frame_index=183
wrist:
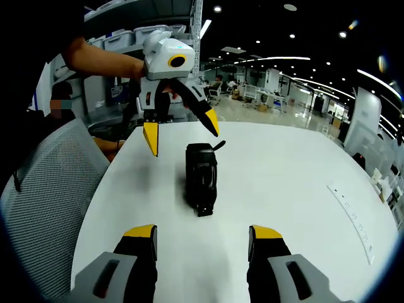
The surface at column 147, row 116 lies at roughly 17.9 cm from the camera.
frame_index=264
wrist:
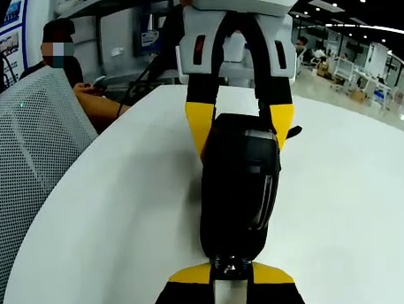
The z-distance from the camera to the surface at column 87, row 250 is 12.8 cm.
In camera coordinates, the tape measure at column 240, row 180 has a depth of 9.6 cm.
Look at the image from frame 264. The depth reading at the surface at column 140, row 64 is 120.0 cm.
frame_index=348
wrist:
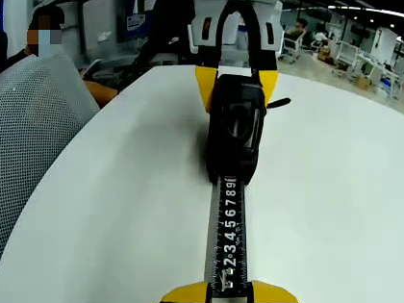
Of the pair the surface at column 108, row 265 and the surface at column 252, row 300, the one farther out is the surface at column 108, row 265.
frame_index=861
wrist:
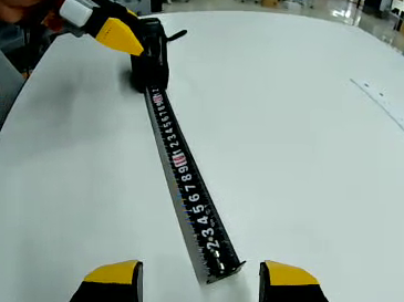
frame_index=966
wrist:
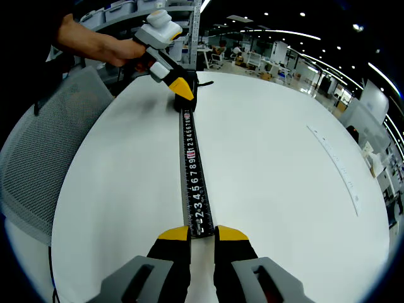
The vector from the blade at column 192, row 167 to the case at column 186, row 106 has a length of 14.7 cm.
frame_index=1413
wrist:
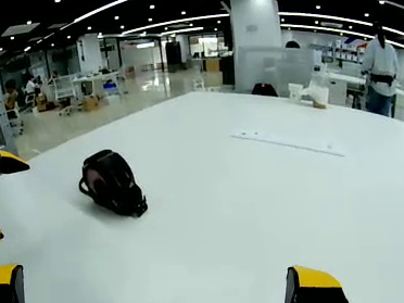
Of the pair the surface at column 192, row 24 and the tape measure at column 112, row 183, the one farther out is the surface at column 192, row 24.
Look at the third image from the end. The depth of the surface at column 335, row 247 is 15.5 cm.
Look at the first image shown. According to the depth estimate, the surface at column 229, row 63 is 459.4 cm from the camera.
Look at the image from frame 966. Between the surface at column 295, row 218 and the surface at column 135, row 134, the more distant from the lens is the surface at column 135, row 134.
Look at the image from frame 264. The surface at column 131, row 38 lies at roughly 204.1 cm from the camera.
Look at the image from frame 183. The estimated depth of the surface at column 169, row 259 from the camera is 13.6 cm.
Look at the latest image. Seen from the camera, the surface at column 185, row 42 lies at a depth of 529.5 cm.
